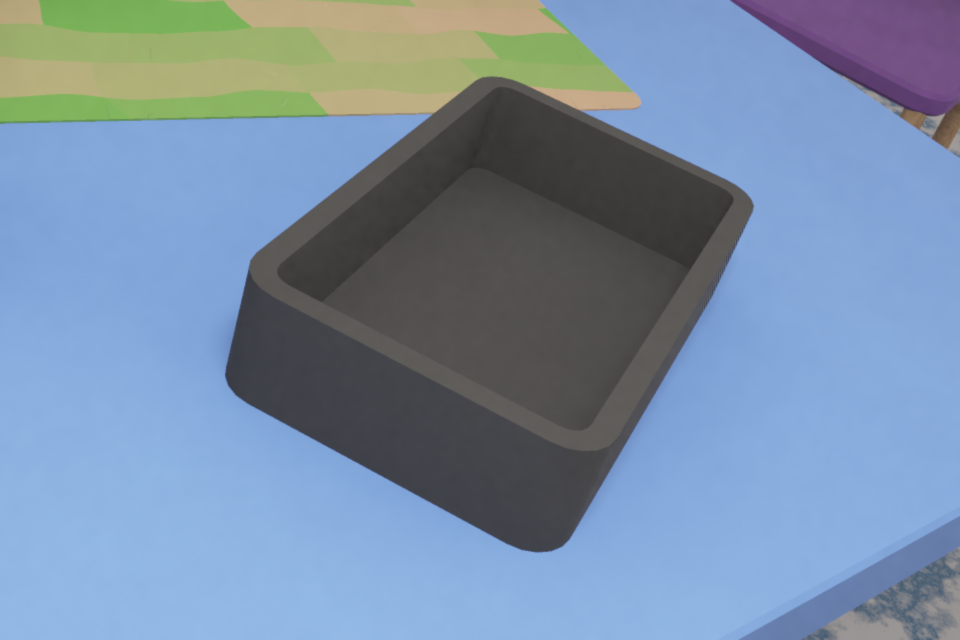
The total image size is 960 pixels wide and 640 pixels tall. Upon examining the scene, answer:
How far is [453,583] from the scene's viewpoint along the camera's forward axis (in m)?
0.35

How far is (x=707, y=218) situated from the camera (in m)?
0.50

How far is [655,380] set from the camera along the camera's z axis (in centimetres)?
40.4

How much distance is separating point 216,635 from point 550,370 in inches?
6.03

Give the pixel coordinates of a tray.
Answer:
[497, 294]

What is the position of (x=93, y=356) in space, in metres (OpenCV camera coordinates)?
(-0.109, 0.010, 0.383)

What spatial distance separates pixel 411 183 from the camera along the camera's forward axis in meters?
0.46

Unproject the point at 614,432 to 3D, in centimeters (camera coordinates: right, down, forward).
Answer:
(3.5, 3.0, 35.9)

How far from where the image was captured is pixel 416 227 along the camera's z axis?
18.80 inches

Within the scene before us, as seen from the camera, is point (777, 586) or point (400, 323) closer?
point (777, 586)

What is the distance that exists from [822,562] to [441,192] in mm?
192

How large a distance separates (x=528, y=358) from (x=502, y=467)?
0.08 meters

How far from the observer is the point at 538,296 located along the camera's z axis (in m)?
0.47

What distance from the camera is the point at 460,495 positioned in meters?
0.37

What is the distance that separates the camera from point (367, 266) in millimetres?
450

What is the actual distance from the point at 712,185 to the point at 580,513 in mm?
165

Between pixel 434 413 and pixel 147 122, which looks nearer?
pixel 434 413

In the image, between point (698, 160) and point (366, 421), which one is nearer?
point (366, 421)
